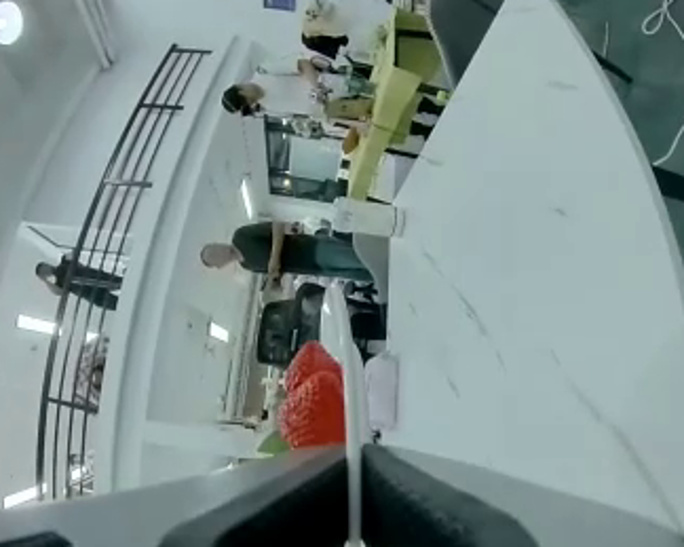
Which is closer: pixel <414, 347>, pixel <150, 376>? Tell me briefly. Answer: Going with pixel <414, 347>.
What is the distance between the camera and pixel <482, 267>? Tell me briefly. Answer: Around 432 mm.
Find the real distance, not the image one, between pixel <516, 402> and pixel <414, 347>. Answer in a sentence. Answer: My estimate is 340 mm.
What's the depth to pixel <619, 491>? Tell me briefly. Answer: Around 162 mm.
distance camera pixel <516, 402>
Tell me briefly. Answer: Looks like 311 mm.
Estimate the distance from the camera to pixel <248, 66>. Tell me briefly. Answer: Estimated at 4582 mm.
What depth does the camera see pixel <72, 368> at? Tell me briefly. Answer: Depth: 3041 mm.
